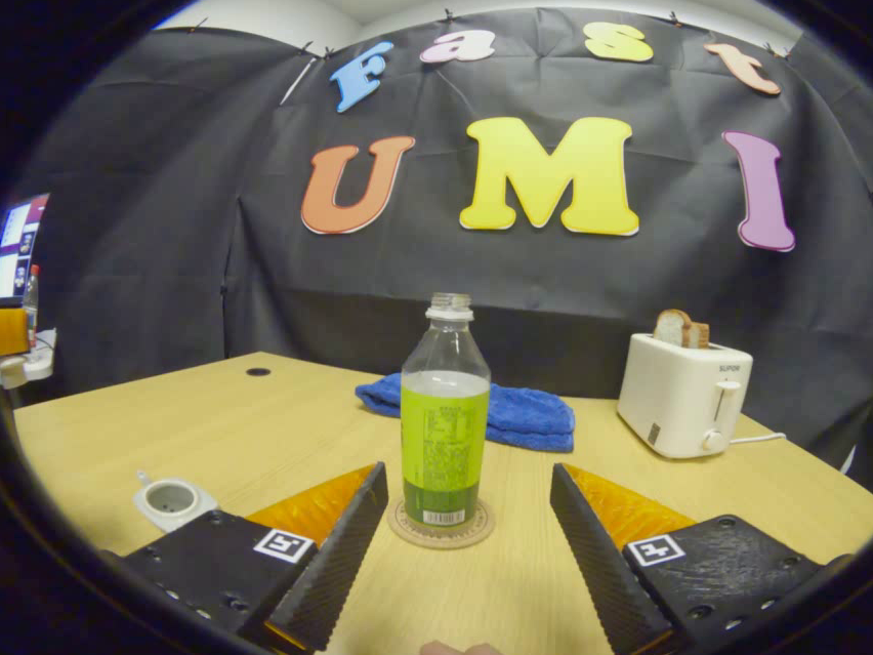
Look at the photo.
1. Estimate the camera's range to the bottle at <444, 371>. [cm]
19.6 cm
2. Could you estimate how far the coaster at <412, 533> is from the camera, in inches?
8.1 in
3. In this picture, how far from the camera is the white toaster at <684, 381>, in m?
0.321 m
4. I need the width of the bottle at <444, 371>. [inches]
2.2 in
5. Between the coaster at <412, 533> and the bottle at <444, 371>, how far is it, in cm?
15.6 cm
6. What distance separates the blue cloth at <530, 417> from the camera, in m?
0.419 m
